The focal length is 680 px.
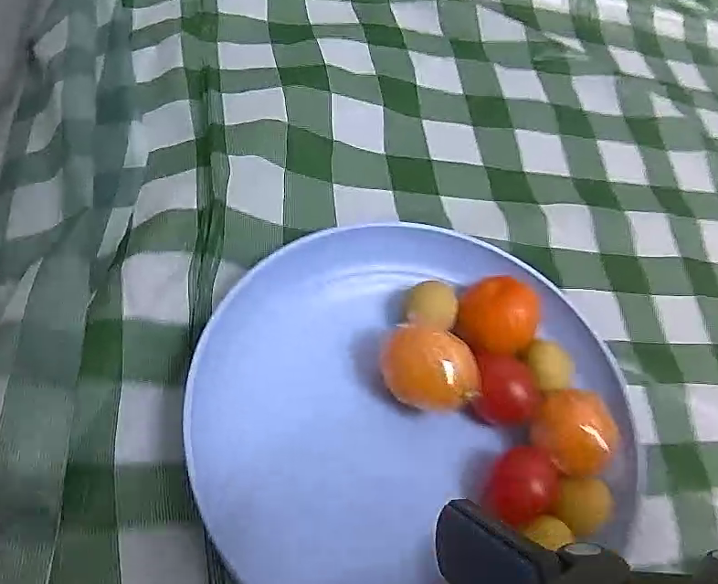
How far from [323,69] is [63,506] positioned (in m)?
0.284

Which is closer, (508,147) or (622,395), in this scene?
(622,395)

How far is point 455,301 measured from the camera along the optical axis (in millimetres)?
306

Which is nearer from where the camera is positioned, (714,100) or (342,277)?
(342,277)

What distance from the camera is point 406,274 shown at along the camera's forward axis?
31.7cm

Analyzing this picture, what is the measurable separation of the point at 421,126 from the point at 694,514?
10.27 inches

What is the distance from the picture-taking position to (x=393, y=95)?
0.399m

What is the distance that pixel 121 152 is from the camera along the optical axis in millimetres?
325

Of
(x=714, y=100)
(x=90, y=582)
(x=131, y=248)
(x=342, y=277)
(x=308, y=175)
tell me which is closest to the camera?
(x=90, y=582)

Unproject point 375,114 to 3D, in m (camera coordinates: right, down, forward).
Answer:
(0.012, -0.102, 0.385)

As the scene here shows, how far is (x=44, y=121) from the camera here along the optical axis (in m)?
0.315

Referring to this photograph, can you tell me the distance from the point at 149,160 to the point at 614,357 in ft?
0.839

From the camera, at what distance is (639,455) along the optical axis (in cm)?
27.7

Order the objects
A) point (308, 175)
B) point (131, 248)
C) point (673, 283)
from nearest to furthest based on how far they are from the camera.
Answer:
point (131, 248), point (308, 175), point (673, 283)

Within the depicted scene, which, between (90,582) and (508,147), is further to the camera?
(508,147)

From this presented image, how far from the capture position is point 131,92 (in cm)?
35.5

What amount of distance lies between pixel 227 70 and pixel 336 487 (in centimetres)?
24.3

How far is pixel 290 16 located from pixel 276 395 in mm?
269

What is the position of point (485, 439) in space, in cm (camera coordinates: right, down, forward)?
(5.6, 6.2, 28.7)

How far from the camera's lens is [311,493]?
0.836 feet

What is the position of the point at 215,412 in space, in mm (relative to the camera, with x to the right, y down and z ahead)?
(-54, 46, 252)

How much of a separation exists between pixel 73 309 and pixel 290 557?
0.421 ft

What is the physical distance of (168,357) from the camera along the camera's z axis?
0.860 feet
